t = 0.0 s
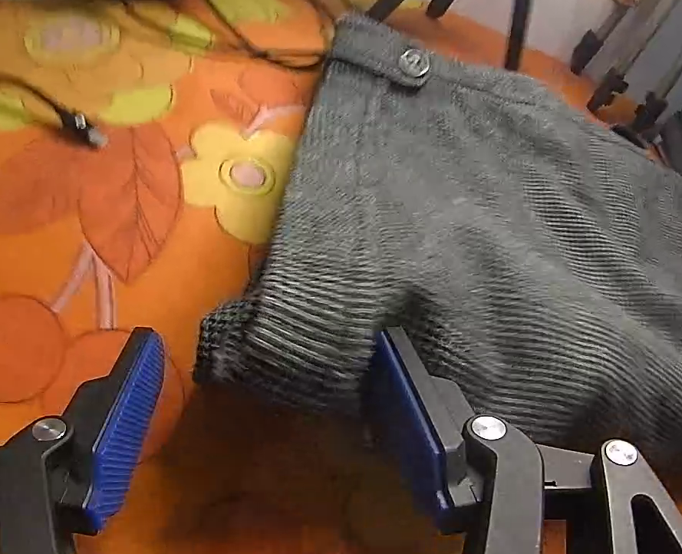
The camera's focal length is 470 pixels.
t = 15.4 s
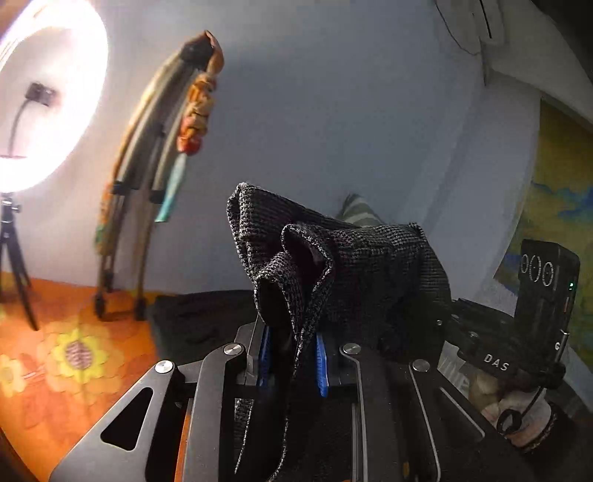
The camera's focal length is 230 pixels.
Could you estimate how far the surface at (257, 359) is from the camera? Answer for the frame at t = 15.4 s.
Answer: 7.7 centimetres
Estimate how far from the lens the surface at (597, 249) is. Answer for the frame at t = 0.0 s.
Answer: 23.0 centimetres
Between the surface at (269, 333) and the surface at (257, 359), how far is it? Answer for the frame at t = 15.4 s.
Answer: 1.7 centimetres
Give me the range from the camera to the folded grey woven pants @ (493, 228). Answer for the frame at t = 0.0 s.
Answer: 19.1 centimetres
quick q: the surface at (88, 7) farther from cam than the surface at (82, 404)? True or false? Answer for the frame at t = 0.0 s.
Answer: true
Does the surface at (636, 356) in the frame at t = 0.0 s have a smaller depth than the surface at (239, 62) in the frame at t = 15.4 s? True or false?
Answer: true
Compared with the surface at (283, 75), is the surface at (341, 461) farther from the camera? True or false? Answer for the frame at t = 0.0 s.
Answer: false
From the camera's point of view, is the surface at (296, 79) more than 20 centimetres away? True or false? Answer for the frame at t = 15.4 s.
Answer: true
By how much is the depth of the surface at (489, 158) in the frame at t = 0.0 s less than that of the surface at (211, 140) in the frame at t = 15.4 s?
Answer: 13.0 centimetres
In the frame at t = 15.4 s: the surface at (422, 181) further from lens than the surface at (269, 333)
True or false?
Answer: true
